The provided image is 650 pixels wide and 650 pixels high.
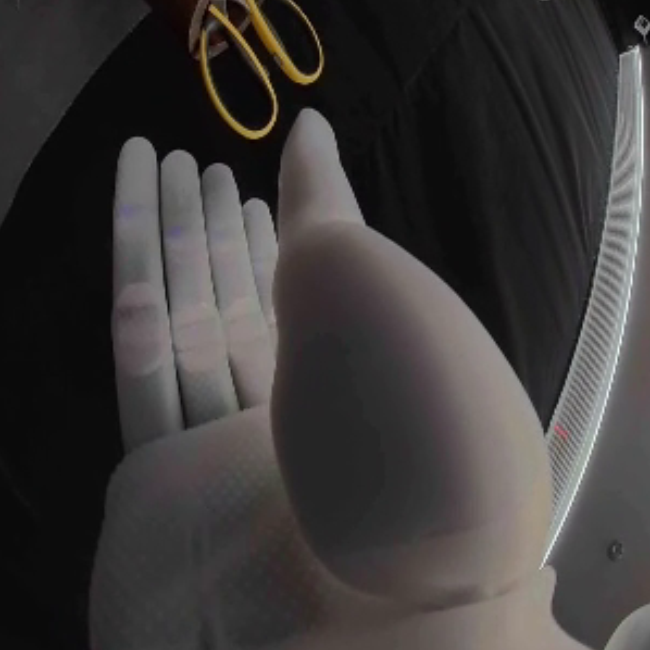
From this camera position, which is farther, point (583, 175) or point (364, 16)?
point (583, 175)

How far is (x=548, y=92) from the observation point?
0.92 meters

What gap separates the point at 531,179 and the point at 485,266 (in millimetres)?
429

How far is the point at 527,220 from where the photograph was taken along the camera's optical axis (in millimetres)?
938

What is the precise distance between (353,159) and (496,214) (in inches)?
22.40

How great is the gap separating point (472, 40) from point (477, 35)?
41 millimetres

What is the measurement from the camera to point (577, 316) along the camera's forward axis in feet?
3.95

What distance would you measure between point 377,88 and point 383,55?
0.09 meters

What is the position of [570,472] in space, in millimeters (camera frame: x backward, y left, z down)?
(-1016, -1096, 609)

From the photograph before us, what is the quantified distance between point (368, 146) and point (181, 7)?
1.997 ft

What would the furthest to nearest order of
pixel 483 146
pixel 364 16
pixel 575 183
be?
pixel 575 183, pixel 483 146, pixel 364 16

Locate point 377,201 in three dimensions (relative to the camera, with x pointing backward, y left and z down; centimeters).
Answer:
(-68.9, -13.0, -24.6)

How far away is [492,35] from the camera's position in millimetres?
757

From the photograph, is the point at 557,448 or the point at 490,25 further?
the point at 557,448

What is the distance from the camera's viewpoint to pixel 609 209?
1220mm

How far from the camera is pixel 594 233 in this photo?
122.3 centimetres

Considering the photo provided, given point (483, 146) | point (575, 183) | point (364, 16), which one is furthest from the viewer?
point (575, 183)

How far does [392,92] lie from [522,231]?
685mm

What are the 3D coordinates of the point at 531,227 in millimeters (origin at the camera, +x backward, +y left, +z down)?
(-954, -826, -283)

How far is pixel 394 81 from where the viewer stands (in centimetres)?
65.4

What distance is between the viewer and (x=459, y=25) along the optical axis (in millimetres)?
699

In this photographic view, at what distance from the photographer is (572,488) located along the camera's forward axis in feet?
3.24

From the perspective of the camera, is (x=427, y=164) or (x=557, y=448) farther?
(x=557, y=448)
